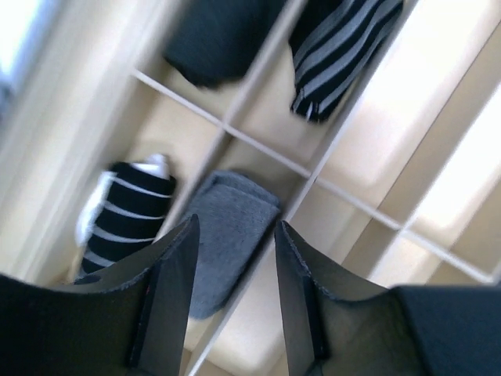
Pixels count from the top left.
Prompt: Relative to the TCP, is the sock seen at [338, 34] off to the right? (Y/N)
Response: Y

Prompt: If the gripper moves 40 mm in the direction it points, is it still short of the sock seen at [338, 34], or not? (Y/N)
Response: Y

